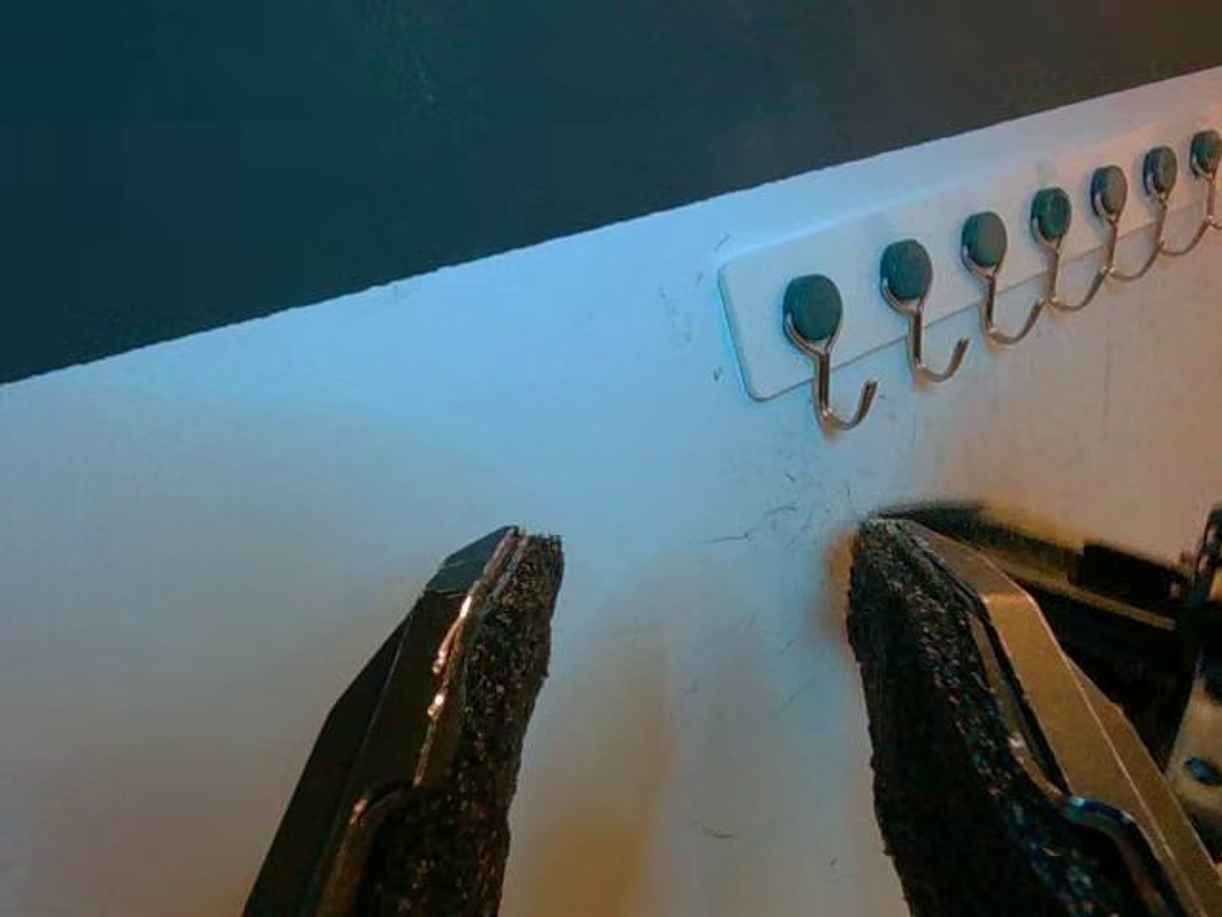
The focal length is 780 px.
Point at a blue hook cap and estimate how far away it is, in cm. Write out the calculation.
Location: (812, 297)
Edges: (812, 276), (812, 341)
Apparent size = 341 - 276 = 65 px
Physical size ≈ 1.7 cm
Distance from the camera = focal length × physical size / apparent size = 780 × 1.7 / 65 = 20.4 cm
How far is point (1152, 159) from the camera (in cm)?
30.3
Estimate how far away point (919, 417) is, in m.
0.230
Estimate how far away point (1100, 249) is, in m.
0.291
